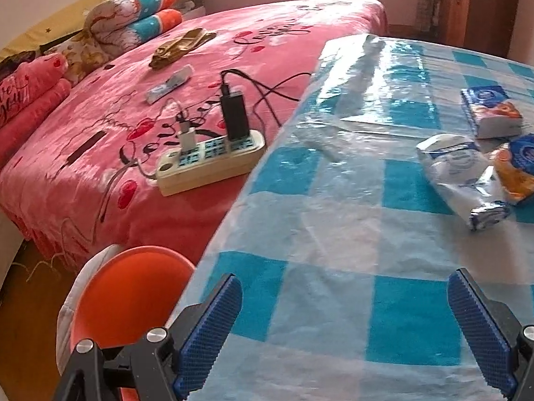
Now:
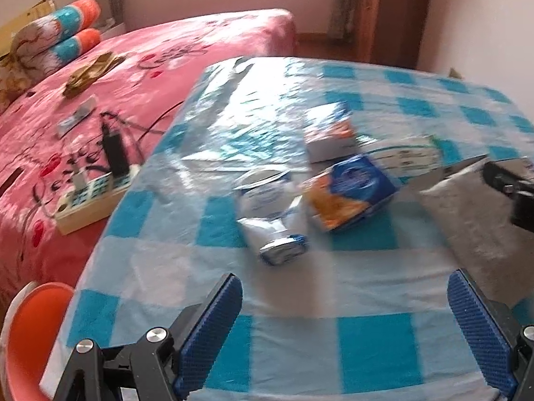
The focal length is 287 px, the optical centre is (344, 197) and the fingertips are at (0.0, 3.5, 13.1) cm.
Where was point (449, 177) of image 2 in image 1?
out of view
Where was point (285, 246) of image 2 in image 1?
[494, 211]
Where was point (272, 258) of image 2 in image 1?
[478, 222]
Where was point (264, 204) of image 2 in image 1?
[461, 169]
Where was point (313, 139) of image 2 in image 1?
[485, 116]
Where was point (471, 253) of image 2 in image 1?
out of view
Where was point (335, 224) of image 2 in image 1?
[520, 196]
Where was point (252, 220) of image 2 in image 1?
[450, 184]
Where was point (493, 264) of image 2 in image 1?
out of view
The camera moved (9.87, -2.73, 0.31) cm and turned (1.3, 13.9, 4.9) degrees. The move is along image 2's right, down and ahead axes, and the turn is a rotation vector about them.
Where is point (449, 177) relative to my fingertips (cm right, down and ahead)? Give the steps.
Match in image 1: out of view, so can't triangulate
Depth by eye ≈ 24.8 cm
Right of the camera ≈ 9.6 cm
Down from the camera ≈ -1.8 cm
Offset = (right, down, depth) - fingertips = (9.6, -1.8, 24.8) - (0.0, 3.5, 13.1) = (9.6, -5.3, 11.7) cm
Is that point where the fingertips would close? no
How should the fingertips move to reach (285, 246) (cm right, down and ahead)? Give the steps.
Match in image 1: (494, 211)
Lens distortion: too large to triangulate
Depth by eye ≈ 19.6 cm
Right of the camera = (x - centre x) × depth / focal length = (285 - 344) × 19.6 / 287 = -4.0 cm
Down from the camera = (y - centre y) × depth / focal length = (246 - 197) × 19.6 / 287 = 3.3 cm
Offset = (right, down, depth) - fingertips = (-4.0, 3.3, 19.6) - (0.0, 3.5, 13.1) = (-4.0, -0.2, 6.5) cm
Is that point where the fingertips would close? no
